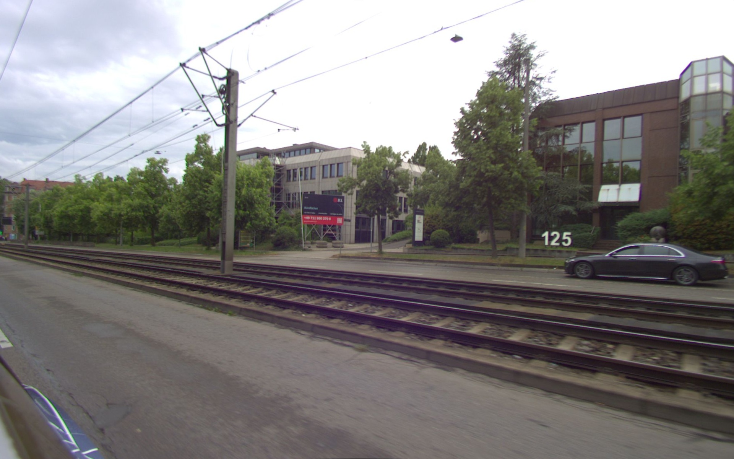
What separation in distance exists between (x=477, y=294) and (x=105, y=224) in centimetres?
6870

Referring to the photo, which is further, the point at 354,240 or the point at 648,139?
the point at 354,240

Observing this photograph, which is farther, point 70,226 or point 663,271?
point 70,226

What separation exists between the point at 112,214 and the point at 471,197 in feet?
154

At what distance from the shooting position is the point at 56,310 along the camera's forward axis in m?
7.81

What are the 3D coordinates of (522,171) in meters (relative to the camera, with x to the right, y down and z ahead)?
(8.64, -2.94, 20.41)

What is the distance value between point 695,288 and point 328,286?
1206 centimetres

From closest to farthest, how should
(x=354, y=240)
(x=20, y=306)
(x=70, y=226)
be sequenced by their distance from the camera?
(x=20, y=306)
(x=354, y=240)
(x=70, y=226)

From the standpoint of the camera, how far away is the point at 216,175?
3927 centimetres

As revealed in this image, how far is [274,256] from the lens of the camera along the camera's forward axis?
112 ft

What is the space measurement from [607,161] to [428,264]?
1651cm

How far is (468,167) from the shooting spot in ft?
73.9

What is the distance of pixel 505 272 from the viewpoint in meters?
18.4

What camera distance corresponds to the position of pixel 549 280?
1500cm

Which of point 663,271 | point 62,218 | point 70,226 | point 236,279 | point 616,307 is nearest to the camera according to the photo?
point 616,307

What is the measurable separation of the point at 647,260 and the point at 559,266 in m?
4.70

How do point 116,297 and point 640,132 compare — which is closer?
point 116,297

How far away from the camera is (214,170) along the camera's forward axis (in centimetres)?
4022

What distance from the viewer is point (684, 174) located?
25.7 metres

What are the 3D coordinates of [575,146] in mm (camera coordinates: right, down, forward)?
(16711, -6213, 29783)

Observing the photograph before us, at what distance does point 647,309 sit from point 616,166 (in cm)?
2940

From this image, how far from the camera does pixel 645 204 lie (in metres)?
26.7

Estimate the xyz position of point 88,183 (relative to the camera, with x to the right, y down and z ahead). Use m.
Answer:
(-48.20, -7.60, 67.36)
